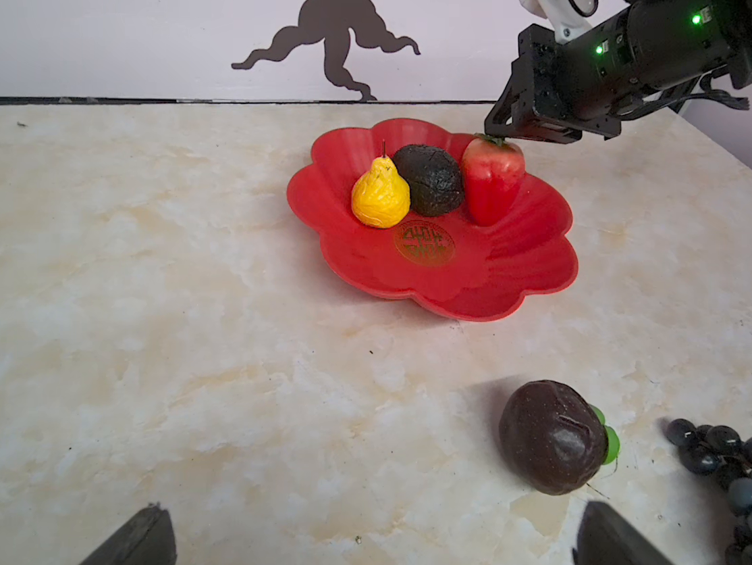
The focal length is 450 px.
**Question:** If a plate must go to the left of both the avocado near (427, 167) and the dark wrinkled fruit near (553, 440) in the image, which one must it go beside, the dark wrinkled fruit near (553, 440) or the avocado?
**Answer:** the avocado

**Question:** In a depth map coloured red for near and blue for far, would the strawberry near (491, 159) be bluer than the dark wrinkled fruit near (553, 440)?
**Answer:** yes

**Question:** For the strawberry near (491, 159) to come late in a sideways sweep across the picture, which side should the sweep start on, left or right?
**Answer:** left

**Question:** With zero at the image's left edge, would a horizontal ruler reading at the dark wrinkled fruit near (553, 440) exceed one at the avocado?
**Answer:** yes

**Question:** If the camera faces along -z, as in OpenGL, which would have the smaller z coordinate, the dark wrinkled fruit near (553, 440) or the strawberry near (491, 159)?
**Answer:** the strawberry

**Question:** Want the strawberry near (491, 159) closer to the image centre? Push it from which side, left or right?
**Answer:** right

